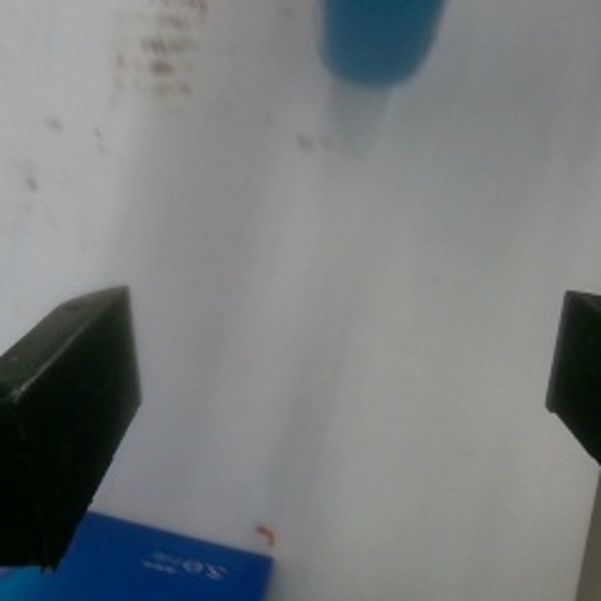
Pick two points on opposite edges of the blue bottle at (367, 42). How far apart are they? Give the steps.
Physical span ≈ 5.3 cm
Endpoints: (321, 42), (431, 42)
Span in pixels = 431 - 321 = 110 px
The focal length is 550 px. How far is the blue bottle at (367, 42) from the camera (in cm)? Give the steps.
Depth = focal length * physical span / span in pixels = 550 * 5.3 / 110 = 26.5 cm
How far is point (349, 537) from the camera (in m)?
0.26
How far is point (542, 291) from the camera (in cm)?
25.3
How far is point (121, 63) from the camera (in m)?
0.27
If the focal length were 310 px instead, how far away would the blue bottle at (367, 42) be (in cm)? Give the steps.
Depth = focal length * physical span / span in pixels = 310 * 5.3 / 110 = 14.9 cm
